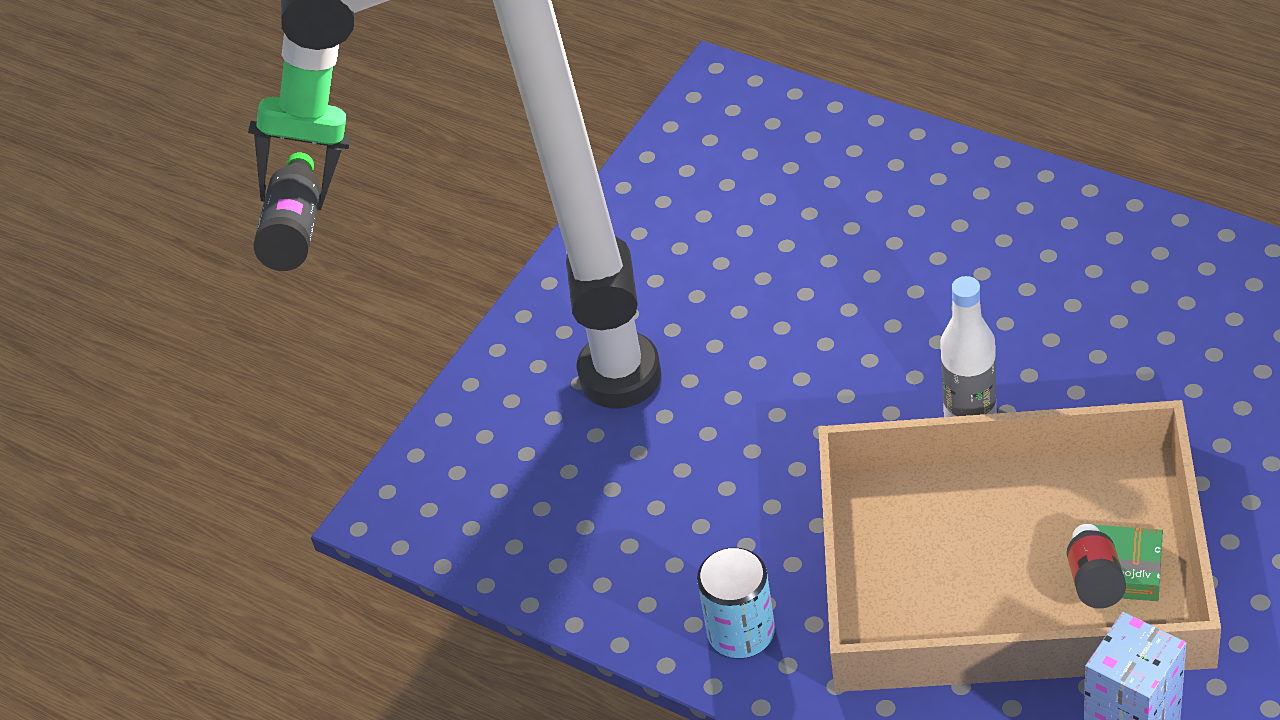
How far would I have to move to get from the can at column 736, row 602 to the bottle at column 288, row 215 in a straight line?
Answer: 0.62 m
Distance of the bottle at column 288, row 215 from camera < 4.6 m?
Answer: yes
is the can at column 736, row 602 further away than 1.7 m from cam
Answer: yes
Q: distance between the point at column 520, row 701 and the point at column 1270, row 525?
Answer: 1.20 m
Looking at this photo, what's the depth of the point at column 1035, row 493?
Answer: 2.81 m
